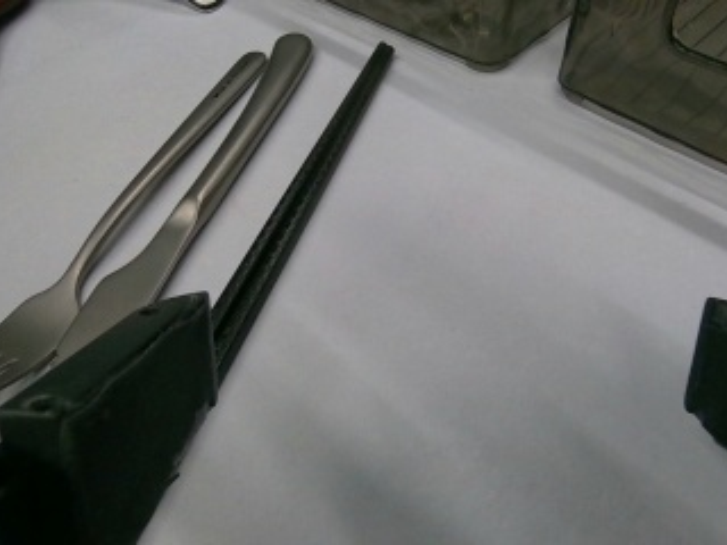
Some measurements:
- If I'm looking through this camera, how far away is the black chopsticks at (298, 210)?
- ~6.5 inches
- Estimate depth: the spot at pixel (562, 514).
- ~4.1 inches
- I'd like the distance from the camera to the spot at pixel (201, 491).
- ~4.7 inches
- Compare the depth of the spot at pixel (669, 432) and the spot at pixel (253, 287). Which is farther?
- the spot at pixel (253, 287)
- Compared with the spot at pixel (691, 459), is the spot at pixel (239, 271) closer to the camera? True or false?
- false
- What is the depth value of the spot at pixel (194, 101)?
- ~8.4 inches
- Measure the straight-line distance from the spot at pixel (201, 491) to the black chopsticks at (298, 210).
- ~3.4 inches
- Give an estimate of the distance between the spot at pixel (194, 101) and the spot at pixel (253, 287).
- ~4.2 inches
